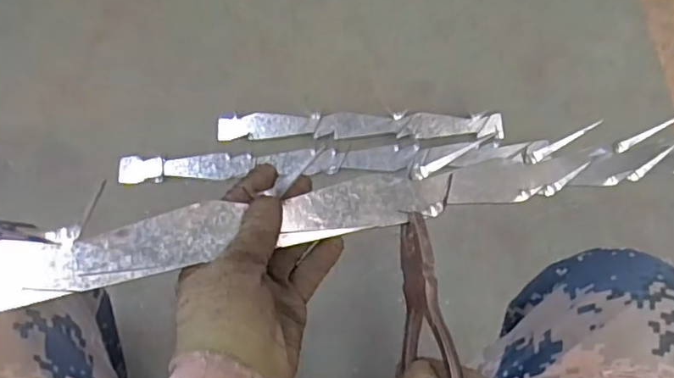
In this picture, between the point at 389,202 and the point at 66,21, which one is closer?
the point at 389,202

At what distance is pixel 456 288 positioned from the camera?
2.800ft

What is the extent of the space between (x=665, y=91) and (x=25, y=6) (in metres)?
1.07

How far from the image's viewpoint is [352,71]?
0.94 meters

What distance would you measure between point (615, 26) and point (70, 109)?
3.000 ft

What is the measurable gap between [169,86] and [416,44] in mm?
406

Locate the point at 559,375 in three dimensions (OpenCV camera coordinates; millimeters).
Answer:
(160, 134, 409)

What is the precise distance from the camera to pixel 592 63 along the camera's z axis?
0.97 m

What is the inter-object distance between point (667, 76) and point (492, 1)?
329 mm

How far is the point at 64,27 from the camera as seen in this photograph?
3.108 feet

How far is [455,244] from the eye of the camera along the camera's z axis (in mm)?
879

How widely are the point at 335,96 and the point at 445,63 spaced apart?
195mm

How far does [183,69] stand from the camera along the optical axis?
36.77 inches

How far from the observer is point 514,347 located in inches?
17.96

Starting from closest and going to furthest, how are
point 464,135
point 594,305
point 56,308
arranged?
point 56,308 < point 594,305 < point 464,135

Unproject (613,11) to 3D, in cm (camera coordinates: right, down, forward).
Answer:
(49.1, -31.6, 100.3)

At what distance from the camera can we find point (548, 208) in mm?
873

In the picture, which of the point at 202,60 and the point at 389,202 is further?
the point at 202,60

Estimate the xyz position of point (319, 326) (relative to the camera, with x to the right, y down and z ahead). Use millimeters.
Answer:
(-25, 197, 832)

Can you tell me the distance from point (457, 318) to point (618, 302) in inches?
16.71

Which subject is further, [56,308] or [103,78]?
[103,78]

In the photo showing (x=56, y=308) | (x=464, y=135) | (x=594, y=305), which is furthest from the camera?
(x=464, y=135)

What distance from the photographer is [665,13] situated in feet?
3.34
